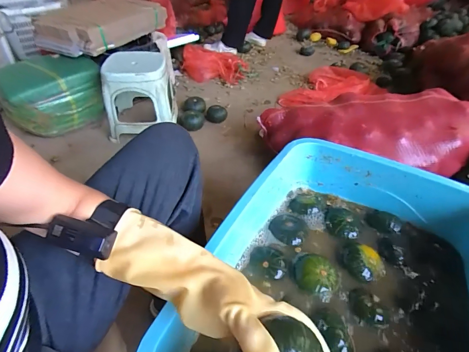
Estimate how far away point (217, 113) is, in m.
1.27
